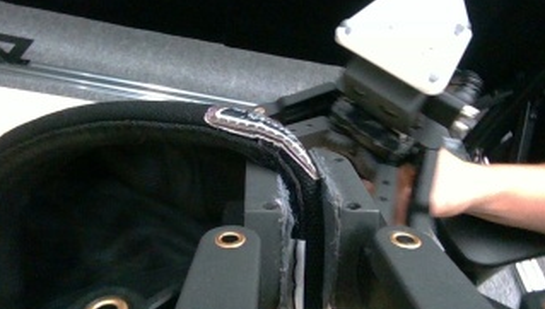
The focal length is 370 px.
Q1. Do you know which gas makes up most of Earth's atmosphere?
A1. Nitrogen

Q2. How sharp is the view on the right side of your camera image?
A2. Somewhat blurry

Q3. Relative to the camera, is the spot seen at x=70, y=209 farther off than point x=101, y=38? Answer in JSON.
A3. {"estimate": false}

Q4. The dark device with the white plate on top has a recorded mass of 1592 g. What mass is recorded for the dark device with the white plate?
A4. Its recorded mass is 1592 g.

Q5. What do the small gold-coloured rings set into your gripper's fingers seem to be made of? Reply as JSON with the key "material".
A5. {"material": "metal"}

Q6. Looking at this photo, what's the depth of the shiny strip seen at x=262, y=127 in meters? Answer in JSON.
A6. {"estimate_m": 0.1}

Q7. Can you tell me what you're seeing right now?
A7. My grey gripper is at a black padded rim with a shiny silvery piece on it, while a person's arm reaches in from the right beside a dark device with a white plate.

